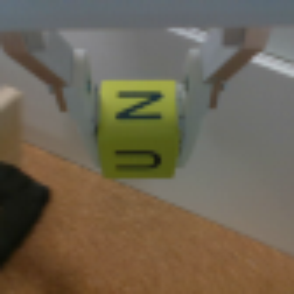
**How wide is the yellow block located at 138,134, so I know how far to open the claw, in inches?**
1.4 inches.

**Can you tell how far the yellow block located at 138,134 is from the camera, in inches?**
6.8 inches.

